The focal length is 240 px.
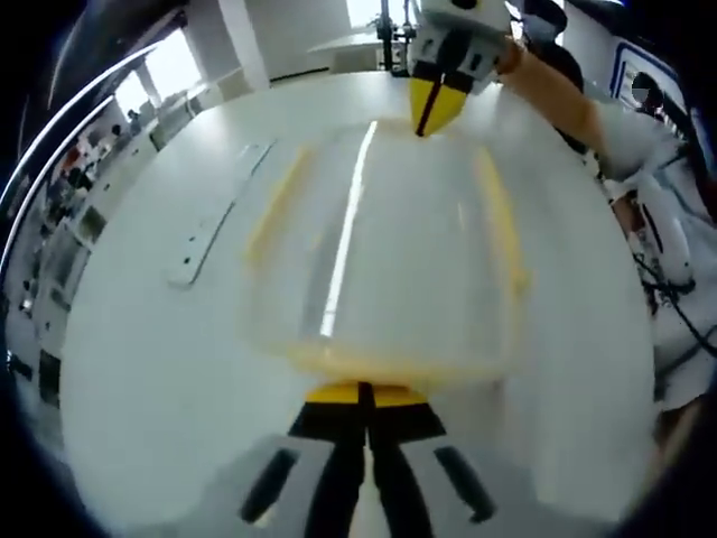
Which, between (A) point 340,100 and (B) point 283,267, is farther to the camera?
(A) point 340,100

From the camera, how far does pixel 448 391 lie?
5.58 inches

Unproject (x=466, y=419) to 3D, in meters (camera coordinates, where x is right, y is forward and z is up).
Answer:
(0.072, 0.129, -0.105)

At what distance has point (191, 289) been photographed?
21.0 centimetres

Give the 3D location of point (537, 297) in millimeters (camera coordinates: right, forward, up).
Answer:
(153, 165, -25)

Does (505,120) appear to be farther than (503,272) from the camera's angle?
Yes

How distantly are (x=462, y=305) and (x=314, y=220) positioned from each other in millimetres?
162

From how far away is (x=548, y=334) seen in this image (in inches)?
5.81

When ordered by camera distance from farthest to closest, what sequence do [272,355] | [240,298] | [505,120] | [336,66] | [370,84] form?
[336,66] → [370,84] → [505,120] → [240,298] → [272,355]

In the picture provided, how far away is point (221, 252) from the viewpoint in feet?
0.755

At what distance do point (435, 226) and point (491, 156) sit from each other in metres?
0.171

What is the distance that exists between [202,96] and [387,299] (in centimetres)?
317.4

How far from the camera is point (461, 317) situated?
0.168 meters

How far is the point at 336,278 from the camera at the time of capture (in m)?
0.198

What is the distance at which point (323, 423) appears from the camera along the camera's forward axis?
73mm

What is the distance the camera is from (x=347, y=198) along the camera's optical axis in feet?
0.802

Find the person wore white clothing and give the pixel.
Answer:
[700,297]

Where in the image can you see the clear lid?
(370, 258)

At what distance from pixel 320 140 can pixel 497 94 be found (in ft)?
1.689

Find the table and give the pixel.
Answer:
(146,370)
